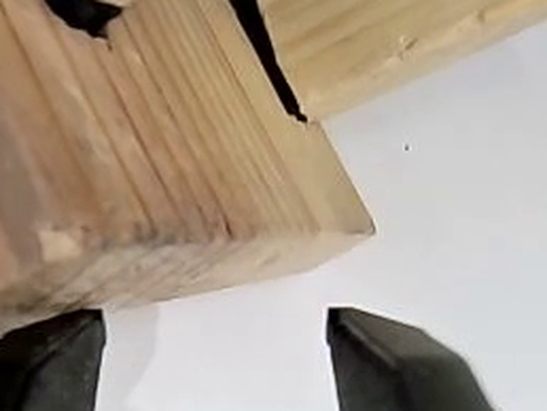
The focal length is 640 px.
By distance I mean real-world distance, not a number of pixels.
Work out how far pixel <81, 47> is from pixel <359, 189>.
12 cm.
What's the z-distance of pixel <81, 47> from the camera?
9 cm.
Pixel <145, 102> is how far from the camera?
9 cm.
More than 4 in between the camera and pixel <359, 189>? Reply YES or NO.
YES.
